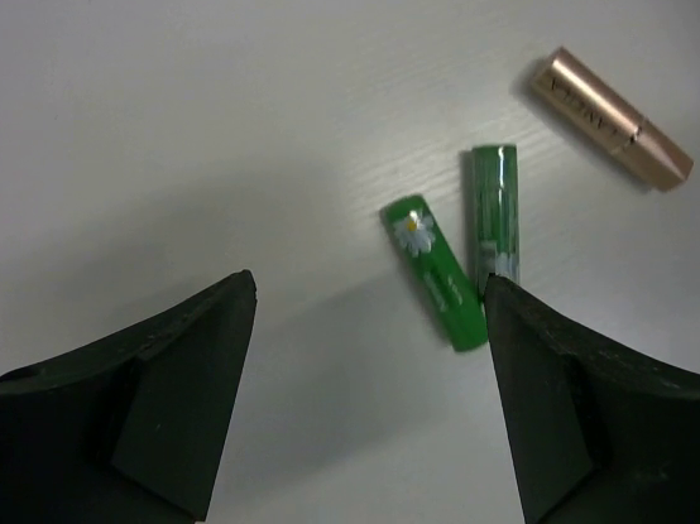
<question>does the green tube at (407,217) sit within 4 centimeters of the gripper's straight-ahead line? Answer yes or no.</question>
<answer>Yes</answer>
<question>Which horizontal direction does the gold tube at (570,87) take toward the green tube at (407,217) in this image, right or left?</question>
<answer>Left</answer>
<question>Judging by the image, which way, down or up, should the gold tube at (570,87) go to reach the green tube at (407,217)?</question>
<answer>Down</answer>
